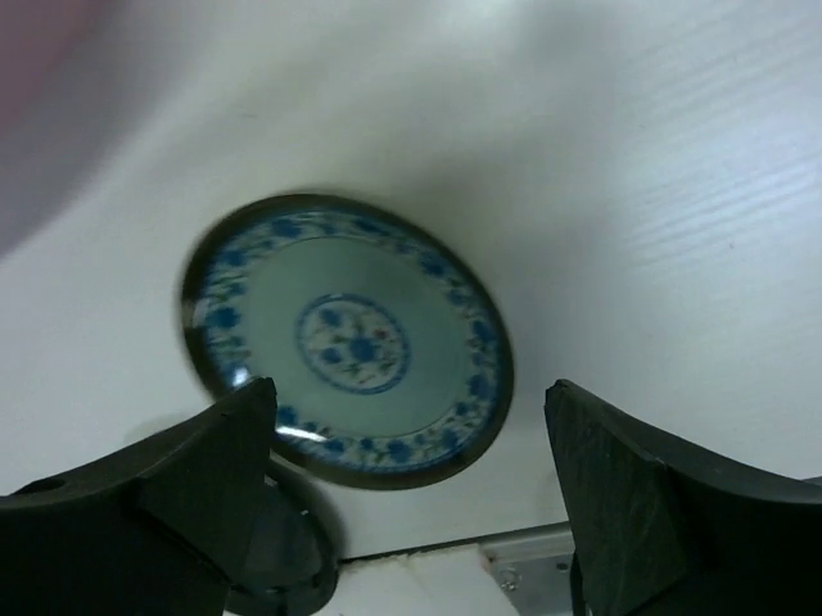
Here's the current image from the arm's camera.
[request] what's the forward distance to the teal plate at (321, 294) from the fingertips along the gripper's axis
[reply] Approx. 7 cm
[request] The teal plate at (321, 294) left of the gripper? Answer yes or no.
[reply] Yes
